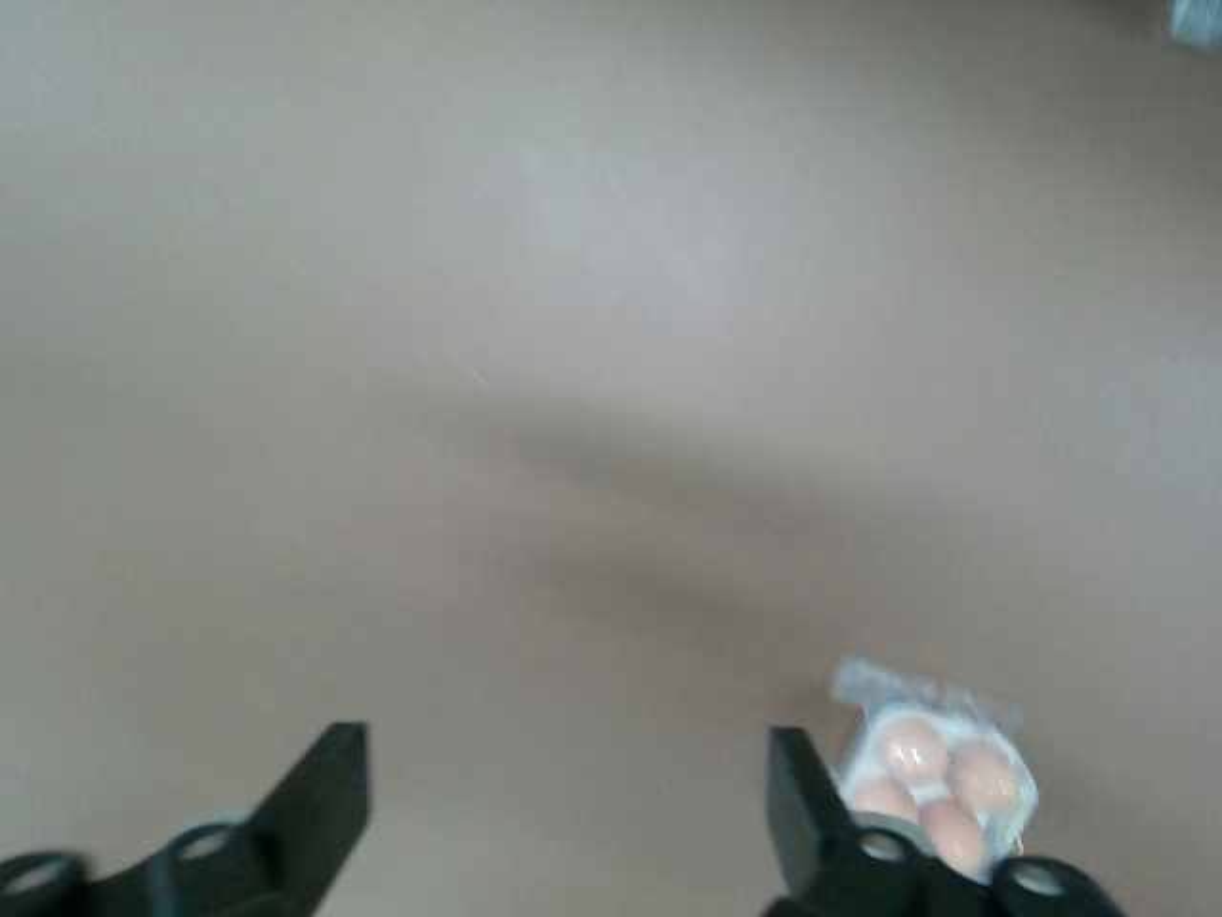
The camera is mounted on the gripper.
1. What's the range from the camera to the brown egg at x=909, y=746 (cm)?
48.3 centimetres
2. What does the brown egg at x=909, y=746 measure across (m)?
0.041 metres
